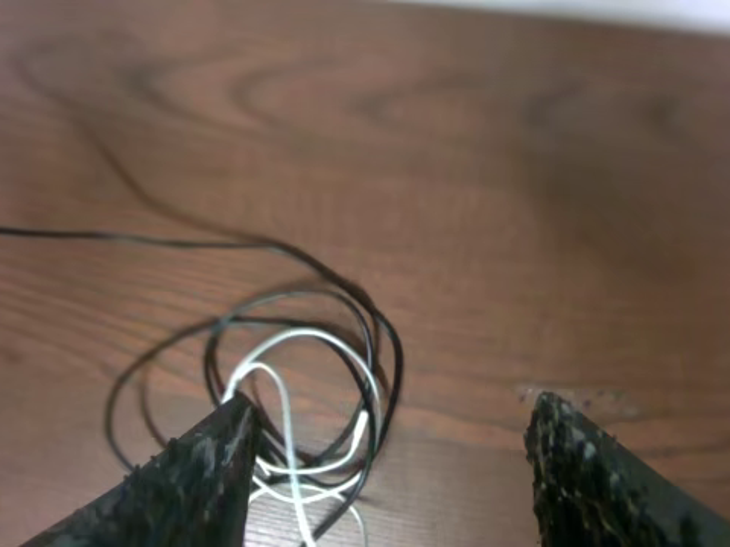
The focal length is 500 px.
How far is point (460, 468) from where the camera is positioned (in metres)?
0.340

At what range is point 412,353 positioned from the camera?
35.8cm

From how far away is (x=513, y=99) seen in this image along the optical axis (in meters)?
0.388

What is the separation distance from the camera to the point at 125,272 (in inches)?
15.46

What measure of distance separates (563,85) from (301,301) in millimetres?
268

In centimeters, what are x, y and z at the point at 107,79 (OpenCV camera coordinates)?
(-22.1, -16.7, 42.8)

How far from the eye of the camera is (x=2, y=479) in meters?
0.372

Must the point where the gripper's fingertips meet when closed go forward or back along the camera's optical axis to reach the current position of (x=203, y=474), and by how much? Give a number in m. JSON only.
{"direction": "back", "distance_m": 0.024}

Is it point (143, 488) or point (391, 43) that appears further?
point (391, 43)

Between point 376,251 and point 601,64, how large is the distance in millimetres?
236

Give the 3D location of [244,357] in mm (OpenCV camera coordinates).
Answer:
(-89, 63, 370)

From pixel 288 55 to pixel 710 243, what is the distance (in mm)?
363

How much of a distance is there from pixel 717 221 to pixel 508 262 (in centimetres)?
15.8

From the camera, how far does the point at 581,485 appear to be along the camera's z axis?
0.070 m

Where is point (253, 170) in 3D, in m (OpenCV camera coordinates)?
(-0.089, -0.082, 0.398)

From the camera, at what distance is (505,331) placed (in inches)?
13.94

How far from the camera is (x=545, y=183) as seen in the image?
14.65 inches

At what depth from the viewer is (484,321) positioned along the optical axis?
0.357 meters

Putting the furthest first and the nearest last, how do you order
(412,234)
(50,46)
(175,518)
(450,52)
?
(50,46) > (450,52) > (412,234) > (175,518)

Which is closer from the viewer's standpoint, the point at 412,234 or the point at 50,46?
the point at 412,234

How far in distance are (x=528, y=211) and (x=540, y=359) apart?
0.110 meters

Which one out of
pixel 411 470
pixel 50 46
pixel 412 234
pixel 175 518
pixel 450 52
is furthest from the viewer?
pixel 50 46

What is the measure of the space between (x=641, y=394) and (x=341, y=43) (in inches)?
14.10

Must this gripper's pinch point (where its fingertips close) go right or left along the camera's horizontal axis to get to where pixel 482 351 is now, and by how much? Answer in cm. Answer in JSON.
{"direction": "right", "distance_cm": 8.2}

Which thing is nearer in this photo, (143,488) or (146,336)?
(143,488)

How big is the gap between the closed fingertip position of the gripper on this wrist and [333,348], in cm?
27.2

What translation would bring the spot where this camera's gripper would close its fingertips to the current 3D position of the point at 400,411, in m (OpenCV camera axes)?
(0.022, 0.064, 0.257)
